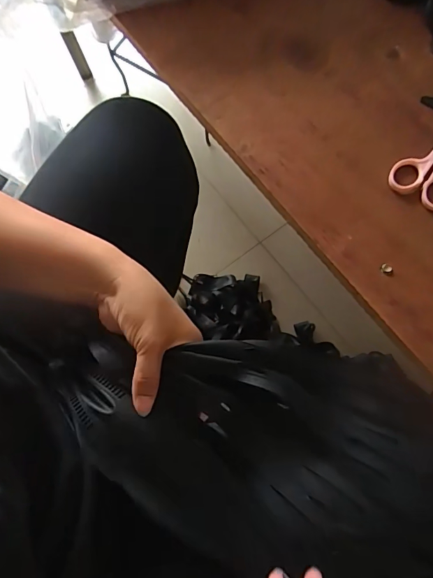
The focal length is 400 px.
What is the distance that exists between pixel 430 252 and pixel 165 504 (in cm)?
32.3

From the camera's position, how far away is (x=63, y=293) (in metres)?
0.346

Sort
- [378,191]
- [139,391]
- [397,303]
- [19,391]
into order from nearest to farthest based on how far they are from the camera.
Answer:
[19,391], [139,391], [397,303], [378,191]

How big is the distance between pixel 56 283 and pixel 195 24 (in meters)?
0.343

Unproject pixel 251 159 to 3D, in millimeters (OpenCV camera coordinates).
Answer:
(35, -127, 419)

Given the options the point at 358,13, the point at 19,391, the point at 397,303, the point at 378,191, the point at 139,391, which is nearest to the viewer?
the point at 19,391

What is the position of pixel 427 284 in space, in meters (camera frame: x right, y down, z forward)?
(0.188, -0.002, 0.361)

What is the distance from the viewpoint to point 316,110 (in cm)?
43.1

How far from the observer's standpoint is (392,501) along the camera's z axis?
32.2 centimetres

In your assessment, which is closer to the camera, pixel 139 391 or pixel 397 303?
pixel 139 391

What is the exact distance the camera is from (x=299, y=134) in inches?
16.58

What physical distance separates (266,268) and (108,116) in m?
0.475

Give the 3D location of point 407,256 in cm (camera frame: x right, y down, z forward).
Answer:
(17.4, -2.8, 37.2)

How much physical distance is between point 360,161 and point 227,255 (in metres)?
0.518

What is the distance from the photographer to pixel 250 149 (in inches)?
16.69

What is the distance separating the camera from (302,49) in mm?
458

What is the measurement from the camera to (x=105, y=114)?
1.677ft

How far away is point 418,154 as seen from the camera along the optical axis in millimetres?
404

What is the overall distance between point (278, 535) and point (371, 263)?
0.250 metres

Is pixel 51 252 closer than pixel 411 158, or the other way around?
pixel 51 252

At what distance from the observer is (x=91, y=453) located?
0.325 metres

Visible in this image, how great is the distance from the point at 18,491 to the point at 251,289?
0.655m
